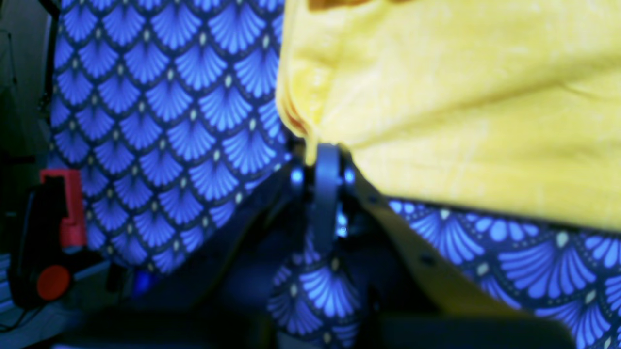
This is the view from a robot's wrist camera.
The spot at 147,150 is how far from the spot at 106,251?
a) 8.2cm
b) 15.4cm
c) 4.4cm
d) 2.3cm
a
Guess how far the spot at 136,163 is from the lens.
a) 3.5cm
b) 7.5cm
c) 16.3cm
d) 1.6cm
c
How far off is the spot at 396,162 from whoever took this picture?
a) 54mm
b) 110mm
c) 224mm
b
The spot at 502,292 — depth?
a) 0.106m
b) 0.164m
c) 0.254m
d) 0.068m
a
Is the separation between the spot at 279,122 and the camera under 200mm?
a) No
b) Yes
b
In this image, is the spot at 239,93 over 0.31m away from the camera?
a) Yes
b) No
b
